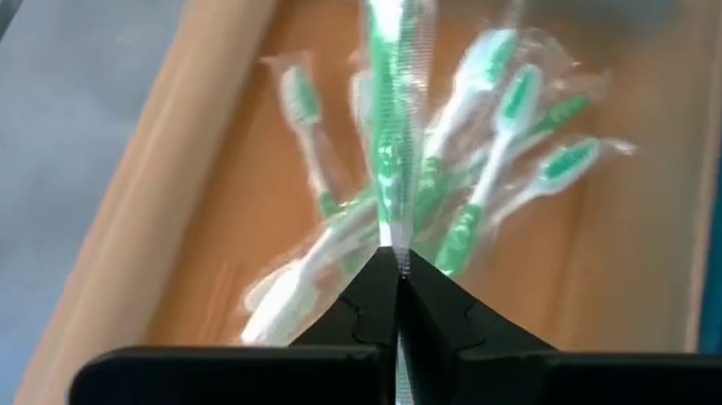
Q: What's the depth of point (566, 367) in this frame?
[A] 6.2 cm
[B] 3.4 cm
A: [B]
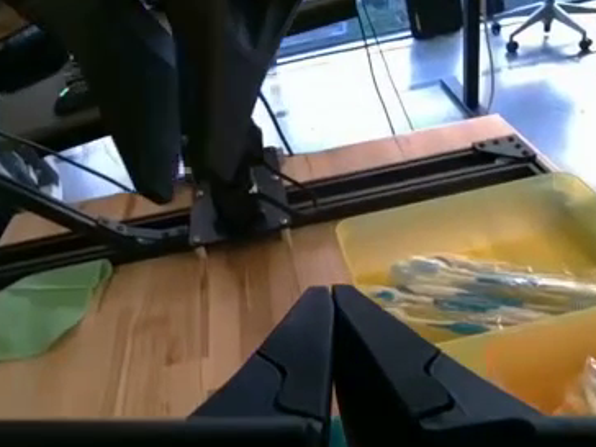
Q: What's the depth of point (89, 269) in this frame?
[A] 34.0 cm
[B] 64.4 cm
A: [B]
